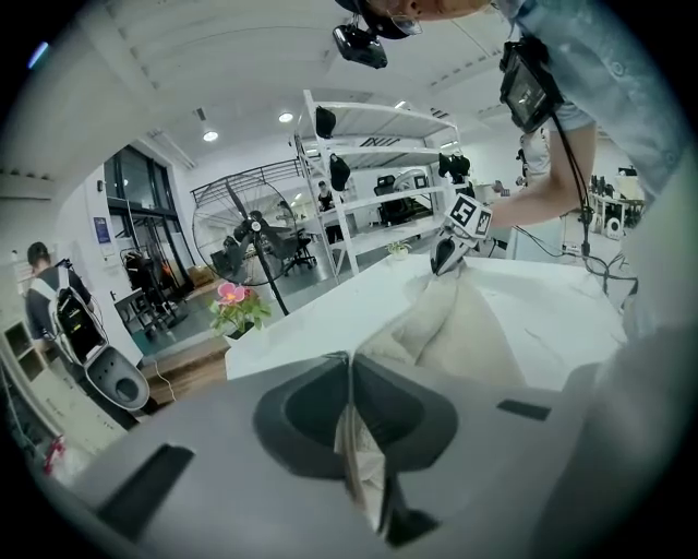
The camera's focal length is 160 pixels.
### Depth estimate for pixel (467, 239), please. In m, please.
0.323 m.

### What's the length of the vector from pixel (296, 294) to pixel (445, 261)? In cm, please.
170.9 cm.

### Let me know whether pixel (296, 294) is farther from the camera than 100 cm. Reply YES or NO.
YES.

